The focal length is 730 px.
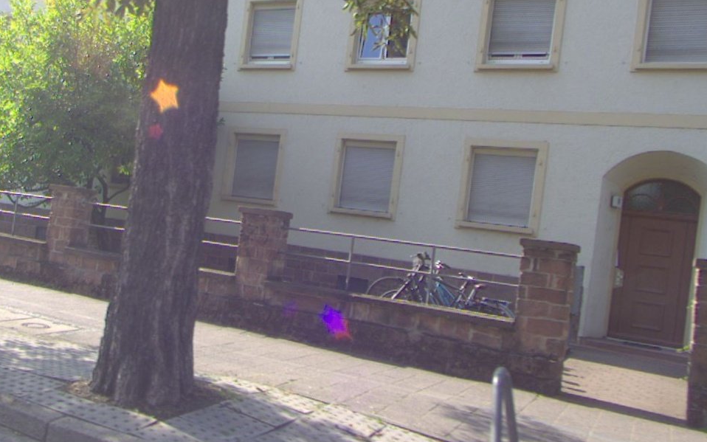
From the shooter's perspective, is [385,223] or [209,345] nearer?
[209,345]

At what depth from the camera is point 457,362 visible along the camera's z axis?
8.63 m

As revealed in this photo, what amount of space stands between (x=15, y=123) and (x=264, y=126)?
18.5 ft

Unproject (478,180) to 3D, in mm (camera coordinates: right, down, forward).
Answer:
(2379, -766, 15032)

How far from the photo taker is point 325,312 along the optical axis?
9.34 metres

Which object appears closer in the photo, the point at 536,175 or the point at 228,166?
the point at 536,175

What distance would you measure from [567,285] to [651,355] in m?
6.15

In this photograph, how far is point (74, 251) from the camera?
35.5 ft

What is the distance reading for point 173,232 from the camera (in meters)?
4.99

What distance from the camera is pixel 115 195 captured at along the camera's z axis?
16639 mm

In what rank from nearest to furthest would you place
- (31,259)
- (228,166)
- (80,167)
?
(31,259)
(80,167)
(228,166)

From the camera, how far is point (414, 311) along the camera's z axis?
348 inches

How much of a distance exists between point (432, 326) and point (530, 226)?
624 centimetres

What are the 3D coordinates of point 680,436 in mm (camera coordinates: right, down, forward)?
(2904, 1892, 7289)

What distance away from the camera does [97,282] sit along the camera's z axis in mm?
10668

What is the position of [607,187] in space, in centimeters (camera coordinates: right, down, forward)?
(445, -58, 1418)

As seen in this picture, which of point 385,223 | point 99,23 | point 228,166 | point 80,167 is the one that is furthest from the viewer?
point 228,166

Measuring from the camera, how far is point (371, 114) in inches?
620

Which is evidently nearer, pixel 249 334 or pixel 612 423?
pixel 612 423

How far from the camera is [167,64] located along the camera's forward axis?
4965 millimetres

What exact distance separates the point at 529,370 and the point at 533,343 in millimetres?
294

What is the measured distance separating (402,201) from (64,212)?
7.04 metres

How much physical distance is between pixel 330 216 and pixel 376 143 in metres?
1.78
